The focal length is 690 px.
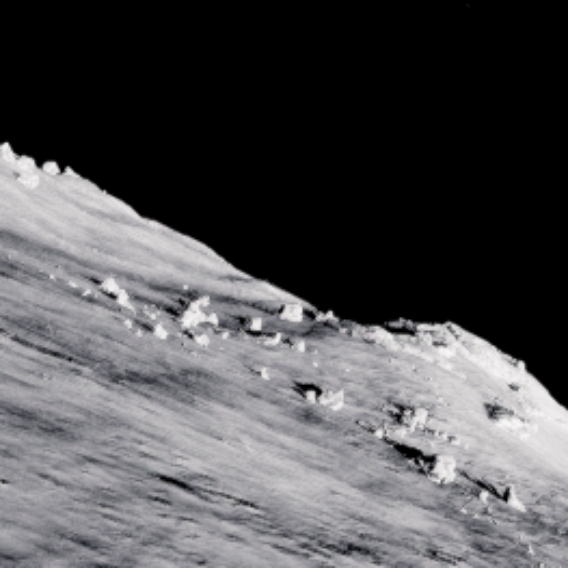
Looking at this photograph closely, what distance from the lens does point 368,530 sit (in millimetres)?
22234

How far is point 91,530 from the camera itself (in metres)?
12.0

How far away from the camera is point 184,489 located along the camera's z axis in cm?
1681

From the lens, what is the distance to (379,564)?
758 inches

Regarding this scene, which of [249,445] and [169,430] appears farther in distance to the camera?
[249,445]

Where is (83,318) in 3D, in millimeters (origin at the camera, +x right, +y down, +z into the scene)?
(-9916, 1554, 36491)

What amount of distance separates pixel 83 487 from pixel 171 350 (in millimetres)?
27732

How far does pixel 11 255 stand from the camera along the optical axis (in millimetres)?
49796

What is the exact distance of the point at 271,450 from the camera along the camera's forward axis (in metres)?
26.7

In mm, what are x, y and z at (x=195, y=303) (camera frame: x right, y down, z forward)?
(-9230, 1792, 77421)

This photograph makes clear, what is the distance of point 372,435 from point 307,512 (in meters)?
27.8

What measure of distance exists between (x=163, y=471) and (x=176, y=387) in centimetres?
1251

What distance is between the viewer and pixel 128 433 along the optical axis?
62.8ft

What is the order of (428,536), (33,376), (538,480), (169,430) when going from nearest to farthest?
(33,376)
(169,430)
(428,536)
(538,480)

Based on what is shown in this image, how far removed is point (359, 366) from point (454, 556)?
54.3 metres

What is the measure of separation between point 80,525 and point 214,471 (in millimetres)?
8101

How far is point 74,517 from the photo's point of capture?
480 inches

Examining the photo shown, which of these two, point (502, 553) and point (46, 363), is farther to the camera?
point (502, 553)

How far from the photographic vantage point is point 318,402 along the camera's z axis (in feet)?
168

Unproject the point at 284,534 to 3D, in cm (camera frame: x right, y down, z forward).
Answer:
(12, 584, 1730)

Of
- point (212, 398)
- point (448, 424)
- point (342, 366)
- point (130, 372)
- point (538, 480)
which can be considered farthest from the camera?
point (342, 366)

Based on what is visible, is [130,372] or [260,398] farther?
[260,398]

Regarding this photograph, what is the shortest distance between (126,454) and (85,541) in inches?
225
